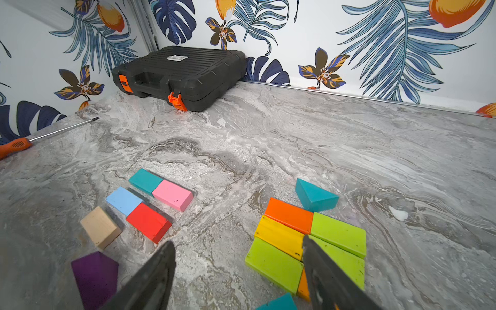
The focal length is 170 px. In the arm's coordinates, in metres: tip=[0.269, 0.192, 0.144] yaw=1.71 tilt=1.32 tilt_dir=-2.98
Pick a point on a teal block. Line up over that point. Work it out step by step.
Teal block: at (144, 180)
Where the gripper would land: (250, 306)
Gap right in the image: about -0.179 m
Gap up in the image: about 0.156 m
Image right, in the arm's axes = (cos(yaw), sin(yaw)) = (cos(1.71), sin(1.71)) = (-0.139, 0.990)
Image up, in the arm's axes = (-sin(yaw), cos(yaw)) = (-0.990, -0.139)
Move = gap right * image right + gap up * image up = -0.179 * (-0.139, 0.990) + 0.156 * (-0.990, -0.139) = (-0.130, -0.199) m
Goal = tip + move = (0.269, 0.192) + (-0.130, -0.199) = (0.139, -0.007) m
Length of the move = sqrt((-0.130)^2 + (-0.199)^2) = 0.238 m
Lined up before the move (within 0.02 m)? 0.238 >= 0.02, so no
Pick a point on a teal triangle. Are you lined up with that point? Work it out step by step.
Teal triangle: at (315, 197)
Where the gripper would land: (250, 306)
Gap right in the image: about 0.092 m
Gap up in the image: about 0.103 m
Image right, in the arm's axes = (cos(yaw), sin(yaw)) = (cos(1.71), sin(1.71)) = (-0.139, 0.990)
Image up, in the arm's axes = (-sin(yaw), cos(yaw)) = (-0.990, -0.139)
Move = gap right * image right + gap up * image up = 0.092 * (-0.139, 0.990) + 0.103 * (-0.990, -0.139) = (-0.115, 0.077) m
Goal = tip + move = (0.269, 0.192) + (-0.115, 0.077) = (0.154, 0.269) m
Length of the move = sqrt((-0.115)^2 + 0.077^2) = 0.138 m
Lined up (within 0.02 m)? 0.138 >= 0.02, so no
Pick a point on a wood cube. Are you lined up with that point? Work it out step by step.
Wood cube: at (100, 226)
Where the gripper would land: (250, 306)
Gap right in the image: about -0.214 m
Gap up in the image: about 0.081 m
Image right, in the arm's axes = (cos(yaw), sin(yaw)) = (cos(1.71), sin(1.71)) = (-0.139, 0.990)
Image up, in the arm's axes = (-sin(yaw), cos(yaw)) = (-0.990, -0.139)
Move = gap right * image right + gap up * image up = -0.214 * (-0.139, 0.990) + 0.081 * (-0.990, -0.139) = (-0.050, -0.223) m
Goal = tip + move = (0.269, 0.192) + (-0.050, -0.223) = (0.219, -0.031) m
Length of the move = sqrt((-0.050)^2 + (-0.223)^2) = 0.229 m
Lined up (within 0.02 m)? 0.229 >= 0.02, so no
